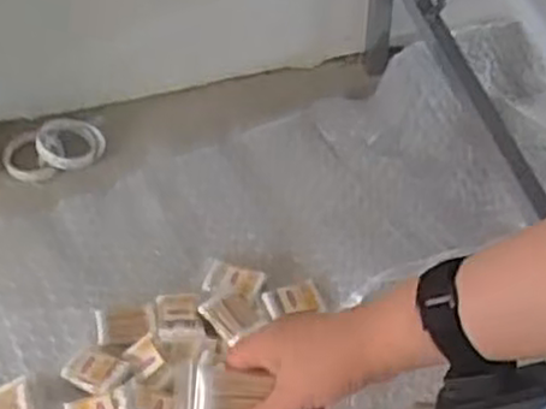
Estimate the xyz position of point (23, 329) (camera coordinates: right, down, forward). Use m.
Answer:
(-0.308, 0.154, 1.080)

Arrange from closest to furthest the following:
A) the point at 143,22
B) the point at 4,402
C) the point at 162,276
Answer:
the point at 4,402
the point at 162,276
the point at 143,22

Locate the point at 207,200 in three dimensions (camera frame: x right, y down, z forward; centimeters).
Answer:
(-9.1, -0.5, 121.5)

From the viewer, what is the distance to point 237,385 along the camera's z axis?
0.59 meters

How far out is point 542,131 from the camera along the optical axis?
1259 mm

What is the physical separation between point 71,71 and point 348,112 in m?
0.41

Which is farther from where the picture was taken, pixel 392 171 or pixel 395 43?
pixel 395 43

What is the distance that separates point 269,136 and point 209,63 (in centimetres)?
17.6

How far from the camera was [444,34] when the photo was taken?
1092 mm

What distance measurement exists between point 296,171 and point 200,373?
663 millimetres

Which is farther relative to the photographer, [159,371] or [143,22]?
[143,22]

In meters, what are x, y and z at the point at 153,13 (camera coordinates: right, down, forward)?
(-0.169, -0.269, 1.252)

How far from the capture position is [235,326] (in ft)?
3.45

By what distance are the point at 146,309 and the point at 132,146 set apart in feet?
0.96

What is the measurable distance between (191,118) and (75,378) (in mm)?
472

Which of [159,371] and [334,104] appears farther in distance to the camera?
[334,104]

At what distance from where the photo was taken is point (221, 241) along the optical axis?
1173mm

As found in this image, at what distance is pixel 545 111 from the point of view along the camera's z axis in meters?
1.29

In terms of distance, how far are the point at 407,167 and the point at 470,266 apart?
74.7cm

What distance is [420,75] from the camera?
1255 mm

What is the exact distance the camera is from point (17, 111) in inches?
51.26

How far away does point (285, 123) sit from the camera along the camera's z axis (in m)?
1.26

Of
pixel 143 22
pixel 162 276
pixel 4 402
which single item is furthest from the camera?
pixel 143 22
